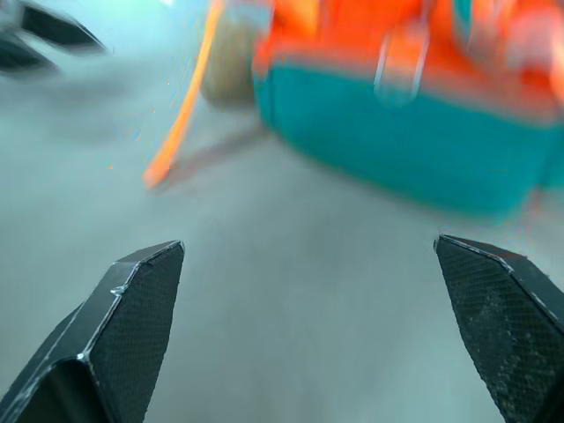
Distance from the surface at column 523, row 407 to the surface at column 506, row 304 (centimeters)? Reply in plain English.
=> The vector from the surface at column 506, row 304 to the surface at column 523, row 407 has a length of 1.9 centimetres.
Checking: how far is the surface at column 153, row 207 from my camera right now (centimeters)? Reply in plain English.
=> From the viewpoint of this photo, the surface at column 153, row 207 is 24.8 centimetres away.
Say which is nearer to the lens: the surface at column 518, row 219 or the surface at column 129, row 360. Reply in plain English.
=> Between the surface at column 518, row 219 and the surface at column 129, row 360, the one closer to the camera is the surface at column 129, row 360.
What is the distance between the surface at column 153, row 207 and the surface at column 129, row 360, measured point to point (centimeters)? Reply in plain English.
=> The estimated distance from the surface at column 129, row 360 to the surface at column 153, row 207 is 19.2 centimetres.
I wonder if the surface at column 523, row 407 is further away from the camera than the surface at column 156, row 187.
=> No
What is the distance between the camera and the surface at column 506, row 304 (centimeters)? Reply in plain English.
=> From the viewpoint of this photo, the surface at column 506, row 304 is 7.1 centimetres away.
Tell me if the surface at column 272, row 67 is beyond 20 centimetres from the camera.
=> Yes
